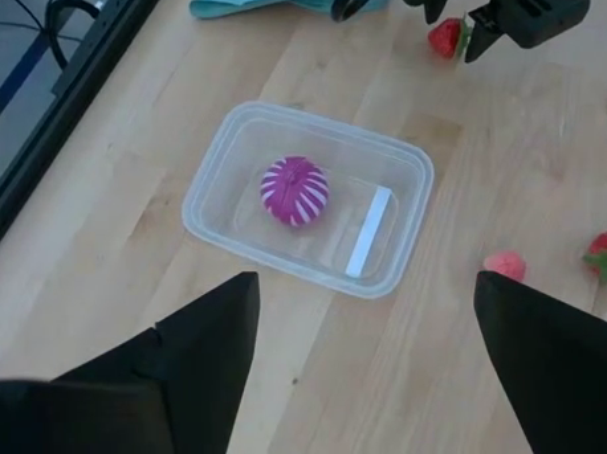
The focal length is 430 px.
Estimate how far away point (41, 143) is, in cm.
39.6
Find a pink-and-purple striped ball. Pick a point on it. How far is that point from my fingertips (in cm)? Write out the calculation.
Where the fingertips would meet: at (371, 294), depth ≈ 11.0 cm
Pink-and-purple striped ball: at (296, 191), depth ≈ 33.0 cm
Forward = object depth − fingertip depth = 33.0 − 11.0 = 22.0 cm
Right of the fingertips ≈ -3.8 cm
Down from the fingertips ≈ -4.1 cm
Total distance = √(forward² + right² + down²) = √(22.0² + (-3.8)² + (-4.1)²) = 22.7 cm
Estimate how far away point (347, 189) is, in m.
0.37
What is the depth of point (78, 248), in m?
0.38
